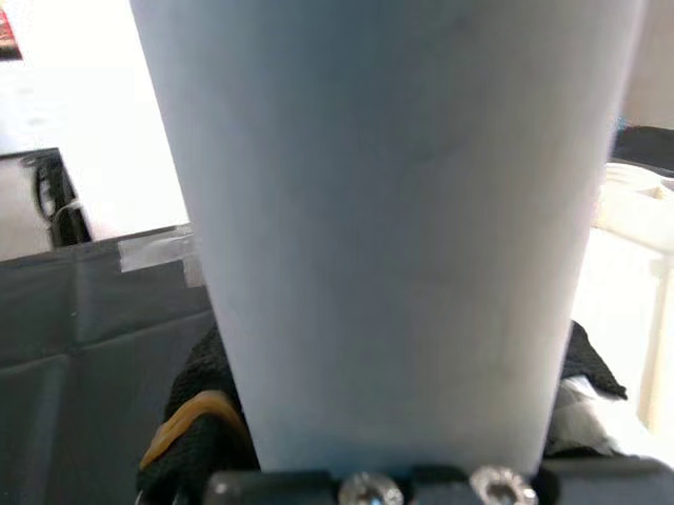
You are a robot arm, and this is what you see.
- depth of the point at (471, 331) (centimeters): 5.5
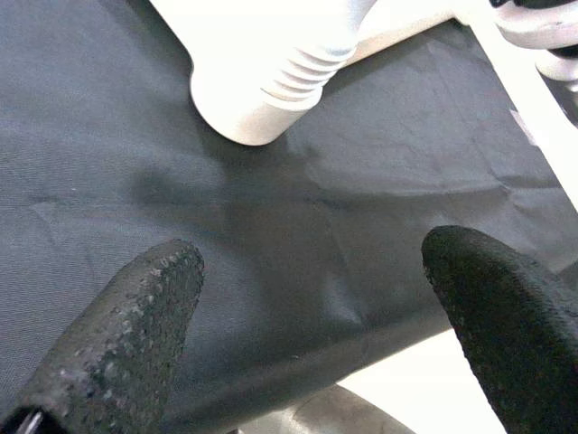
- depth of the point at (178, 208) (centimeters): 19.0
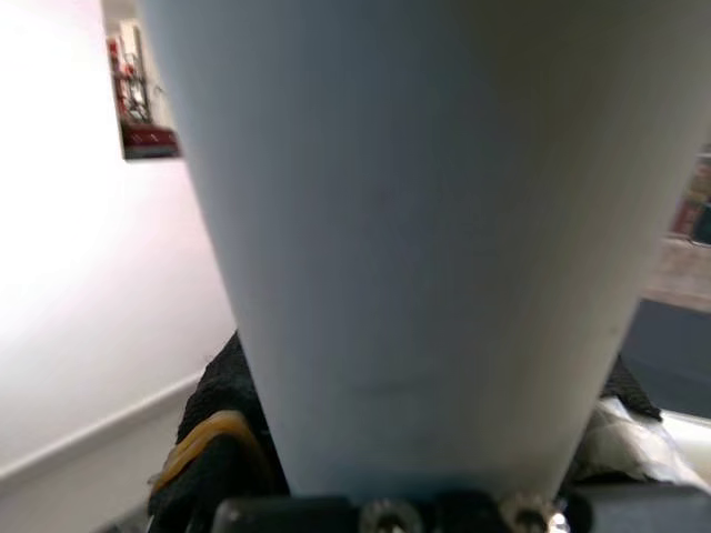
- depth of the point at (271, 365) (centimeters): 6.5
